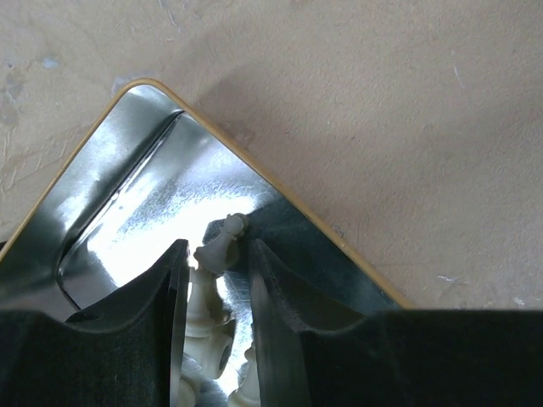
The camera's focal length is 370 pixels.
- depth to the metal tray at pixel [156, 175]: 168 millimeters
